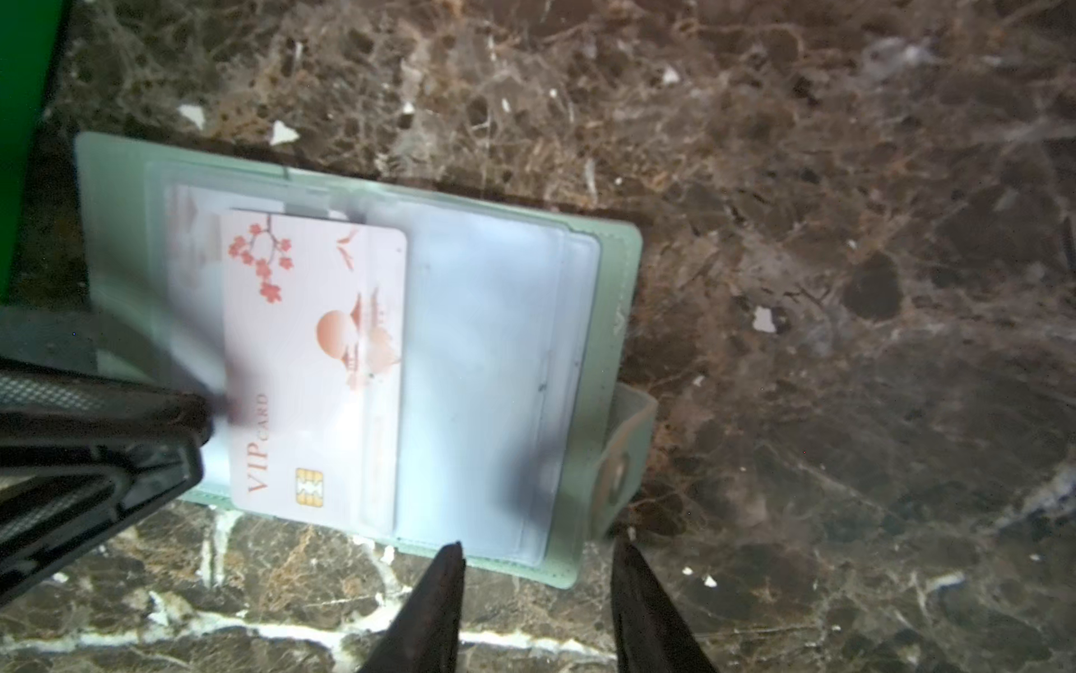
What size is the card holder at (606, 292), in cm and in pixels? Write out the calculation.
Real size ≈ 17.6 cm
Opposite edges: (96, 320), (654, 416)
Size in the image = √((654 - 96)² + (416 - 320)²) = 566 px
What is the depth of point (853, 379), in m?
0.110
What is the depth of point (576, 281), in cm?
10.4
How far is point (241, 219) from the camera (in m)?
0.108
